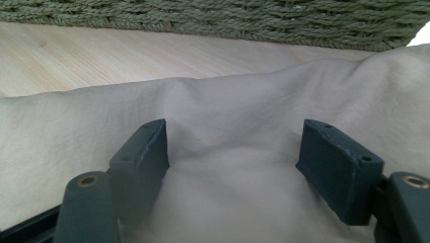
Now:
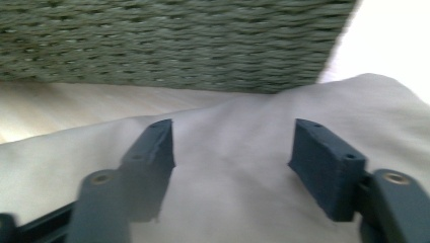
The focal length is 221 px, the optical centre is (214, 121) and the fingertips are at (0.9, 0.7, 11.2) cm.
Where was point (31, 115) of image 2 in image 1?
[38, 70]
